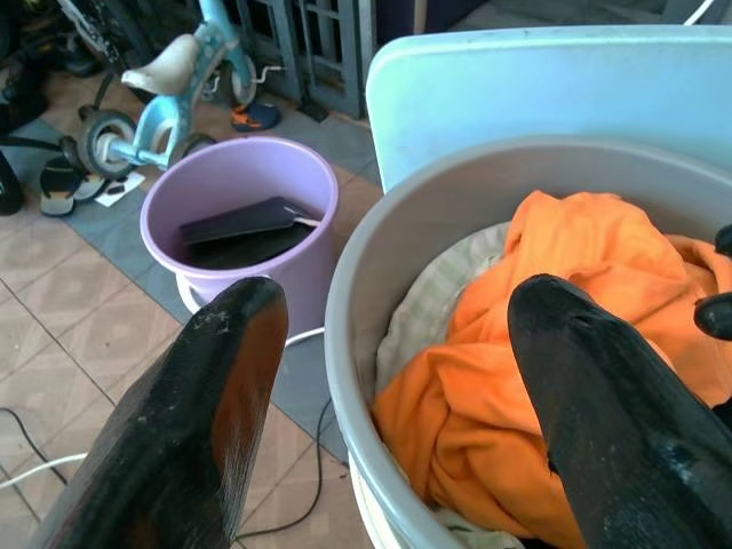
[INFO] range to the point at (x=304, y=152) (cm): 81.0
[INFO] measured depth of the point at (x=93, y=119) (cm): 106.0
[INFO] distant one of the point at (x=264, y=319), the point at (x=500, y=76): point at (x=500, y=76)
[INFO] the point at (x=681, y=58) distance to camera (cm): 33.2
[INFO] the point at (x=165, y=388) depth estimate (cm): 6.2
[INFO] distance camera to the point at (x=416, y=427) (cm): 29.6
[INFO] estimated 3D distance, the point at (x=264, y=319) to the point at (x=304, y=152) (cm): 75.9
